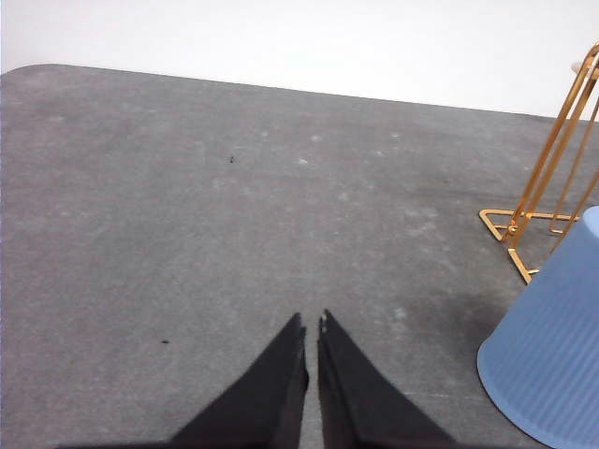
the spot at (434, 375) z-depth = 0.251m
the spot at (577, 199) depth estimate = 0.472m
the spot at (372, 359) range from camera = 0.255m
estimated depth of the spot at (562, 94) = 0.723m
